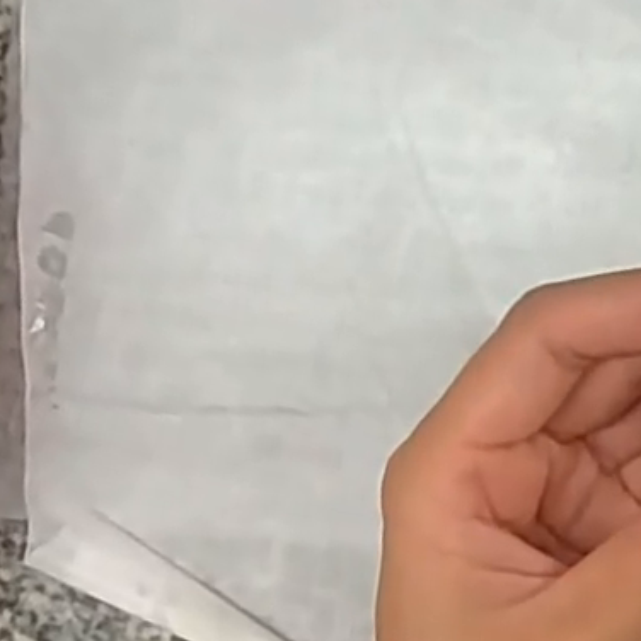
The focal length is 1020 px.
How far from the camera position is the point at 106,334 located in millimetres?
270

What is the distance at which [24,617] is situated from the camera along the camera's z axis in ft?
0.892

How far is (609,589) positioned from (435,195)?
0.122 m

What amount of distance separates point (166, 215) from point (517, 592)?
145 mm

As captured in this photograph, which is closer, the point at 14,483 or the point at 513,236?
the point at 513,236

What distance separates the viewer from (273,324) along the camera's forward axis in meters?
0.260

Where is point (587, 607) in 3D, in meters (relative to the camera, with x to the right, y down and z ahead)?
(0.044, 0.047, 0.160)

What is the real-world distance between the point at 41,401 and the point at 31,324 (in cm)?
2.0

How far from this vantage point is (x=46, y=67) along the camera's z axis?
0.924ft

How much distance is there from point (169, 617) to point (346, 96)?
136mm

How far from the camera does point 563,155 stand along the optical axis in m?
0.246

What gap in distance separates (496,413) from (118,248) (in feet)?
0.446

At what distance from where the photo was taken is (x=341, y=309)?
257mm

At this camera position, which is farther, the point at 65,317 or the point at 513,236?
the point at 65,317

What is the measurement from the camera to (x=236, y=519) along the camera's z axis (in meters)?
0.260

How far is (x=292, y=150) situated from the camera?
0.868ft

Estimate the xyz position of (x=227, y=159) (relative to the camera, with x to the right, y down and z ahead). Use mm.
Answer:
(-22, -40, 268)

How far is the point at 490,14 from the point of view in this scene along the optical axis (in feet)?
0.838

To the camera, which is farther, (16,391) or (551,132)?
(16,391)

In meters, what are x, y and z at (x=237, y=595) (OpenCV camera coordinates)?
(-0.021, 0.070, 0.257)

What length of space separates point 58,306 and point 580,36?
146mm
